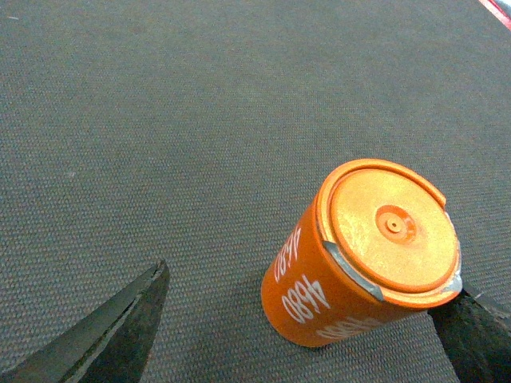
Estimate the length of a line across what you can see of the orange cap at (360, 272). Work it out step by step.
Actual span ≈ 4.5 cm
Edges: (328, 176), (379, 326)
Span in pixels = √((379 - 328)² + (326 - 176)²) = 158 px
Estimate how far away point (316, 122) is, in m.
0.232
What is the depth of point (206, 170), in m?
0.192
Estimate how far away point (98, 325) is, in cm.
7.2
